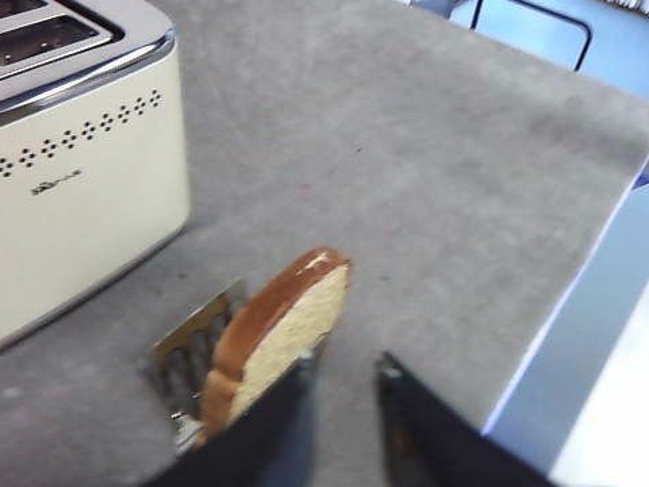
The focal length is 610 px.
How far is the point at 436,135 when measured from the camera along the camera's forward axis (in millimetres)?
683

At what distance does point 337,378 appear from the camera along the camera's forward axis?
438mm

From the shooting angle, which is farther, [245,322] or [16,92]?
[16,92]

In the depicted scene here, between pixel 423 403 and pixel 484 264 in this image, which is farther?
pixel 484 264

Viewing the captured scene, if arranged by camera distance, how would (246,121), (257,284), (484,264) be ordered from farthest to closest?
(246,121), (484,264), (257,284)

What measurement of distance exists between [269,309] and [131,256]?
0.214 metres

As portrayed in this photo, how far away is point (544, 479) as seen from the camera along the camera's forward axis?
0.266ft

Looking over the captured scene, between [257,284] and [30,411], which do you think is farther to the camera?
[257,284]

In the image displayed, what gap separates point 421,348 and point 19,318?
0.279 metres

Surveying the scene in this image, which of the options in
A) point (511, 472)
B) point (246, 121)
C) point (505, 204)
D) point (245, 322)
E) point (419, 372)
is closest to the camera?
point (511, 472)

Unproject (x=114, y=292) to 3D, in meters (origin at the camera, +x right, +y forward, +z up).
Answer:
(-0.160, 0.475, -0.038)

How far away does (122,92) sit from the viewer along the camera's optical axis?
0.382 meters

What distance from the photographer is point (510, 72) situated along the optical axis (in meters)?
0.815

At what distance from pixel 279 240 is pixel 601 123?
448mm

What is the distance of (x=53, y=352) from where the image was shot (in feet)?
1.416

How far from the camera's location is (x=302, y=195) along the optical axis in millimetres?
583

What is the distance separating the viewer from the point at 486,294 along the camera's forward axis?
1.677ft

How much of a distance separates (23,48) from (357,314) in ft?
0.961

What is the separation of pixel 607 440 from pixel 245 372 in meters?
0.285

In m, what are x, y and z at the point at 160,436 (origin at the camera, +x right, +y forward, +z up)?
(-0.104, 0.395, -0.123)

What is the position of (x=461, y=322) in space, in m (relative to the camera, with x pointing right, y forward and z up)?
(0.110, 0.486, -0.063)

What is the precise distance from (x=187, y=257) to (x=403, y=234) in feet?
0.629

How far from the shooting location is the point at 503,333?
18.95 inches
